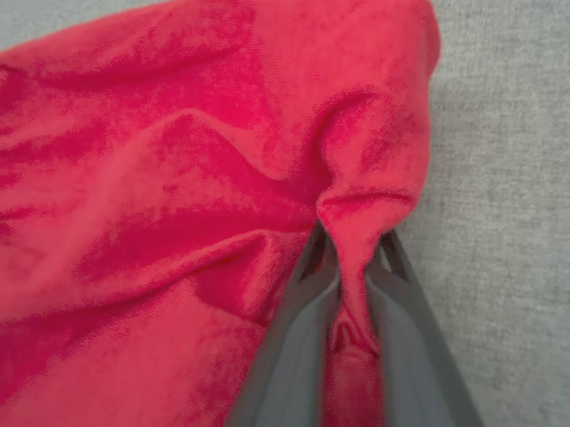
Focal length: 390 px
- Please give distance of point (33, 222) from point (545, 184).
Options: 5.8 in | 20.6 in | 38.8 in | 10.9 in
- 5.8 in
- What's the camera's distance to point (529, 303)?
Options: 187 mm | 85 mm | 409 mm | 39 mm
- 85 mm
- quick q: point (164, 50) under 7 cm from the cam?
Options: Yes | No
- No
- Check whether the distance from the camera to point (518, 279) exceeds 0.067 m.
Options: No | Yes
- Yes
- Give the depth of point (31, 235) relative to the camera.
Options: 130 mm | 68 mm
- 130 mm
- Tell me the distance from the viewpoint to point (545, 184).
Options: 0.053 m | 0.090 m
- 0.090 m
